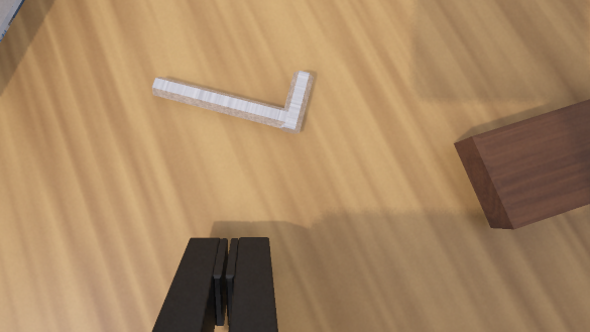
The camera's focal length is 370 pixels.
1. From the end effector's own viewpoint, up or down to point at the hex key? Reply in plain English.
For the fingers to point right at the hex key, the wrist-cam view says move up.
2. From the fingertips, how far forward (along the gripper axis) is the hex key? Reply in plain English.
Depth-wise, along the approach, the hex key lies in front of the fingers by 2.3cm.
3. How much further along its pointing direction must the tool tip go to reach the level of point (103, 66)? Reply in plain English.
The axial distance from the jaws to point (103, 66) is 3.6cm.
